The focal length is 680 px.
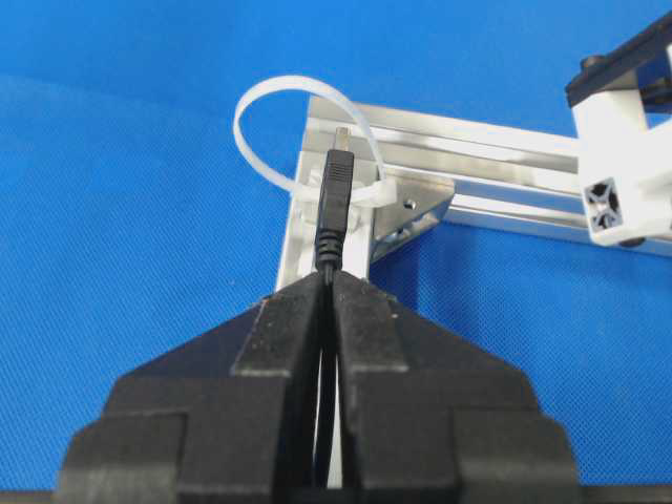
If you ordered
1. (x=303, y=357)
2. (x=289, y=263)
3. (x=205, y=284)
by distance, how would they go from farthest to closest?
(x=205, y=284) > (x=289, y=263) > (x=303, y=357)

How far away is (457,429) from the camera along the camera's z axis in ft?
0.261

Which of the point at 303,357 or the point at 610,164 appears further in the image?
the point at 610,164

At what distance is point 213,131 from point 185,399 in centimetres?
21.2

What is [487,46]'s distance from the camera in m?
0.324

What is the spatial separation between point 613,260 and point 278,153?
0.456ft

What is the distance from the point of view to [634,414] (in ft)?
0.765

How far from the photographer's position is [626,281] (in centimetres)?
26.1

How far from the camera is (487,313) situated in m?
0.248

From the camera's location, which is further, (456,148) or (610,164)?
(456,148)

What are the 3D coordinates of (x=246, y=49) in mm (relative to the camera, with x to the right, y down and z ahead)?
(-39, -95, 308)

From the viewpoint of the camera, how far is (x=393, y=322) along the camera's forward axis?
0.114 metres

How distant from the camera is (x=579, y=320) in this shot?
250mm

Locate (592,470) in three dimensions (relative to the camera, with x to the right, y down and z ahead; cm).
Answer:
(8.5, 6.8, 22.1)

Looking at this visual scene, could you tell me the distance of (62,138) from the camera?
272 mm

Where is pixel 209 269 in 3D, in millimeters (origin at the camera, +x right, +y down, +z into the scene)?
(-44, 3, 247)

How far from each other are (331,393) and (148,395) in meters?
0.053

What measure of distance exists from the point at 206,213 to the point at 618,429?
16.5 centimetres

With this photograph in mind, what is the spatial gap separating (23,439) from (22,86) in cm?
15.1

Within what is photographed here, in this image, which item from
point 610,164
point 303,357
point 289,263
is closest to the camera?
point 303,357

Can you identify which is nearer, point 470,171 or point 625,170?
point 625,170

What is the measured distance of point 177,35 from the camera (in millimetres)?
309

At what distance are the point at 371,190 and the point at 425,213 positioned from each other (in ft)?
0.096
